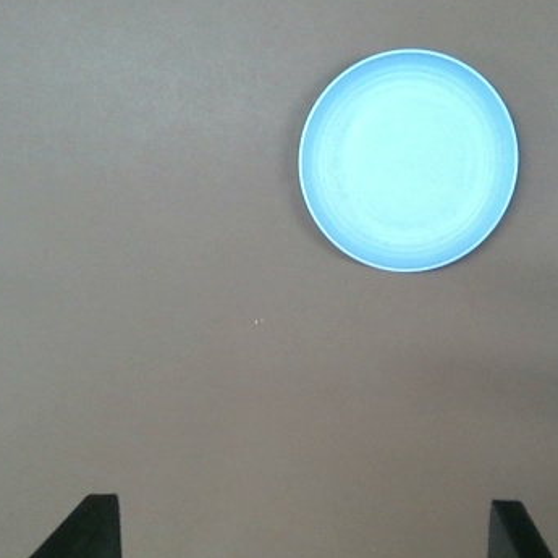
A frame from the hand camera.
(1) I'd like to know the width of the blue plate. [inches] Reply in plain English.
Solution: Around 8.0 inches, I'd say.
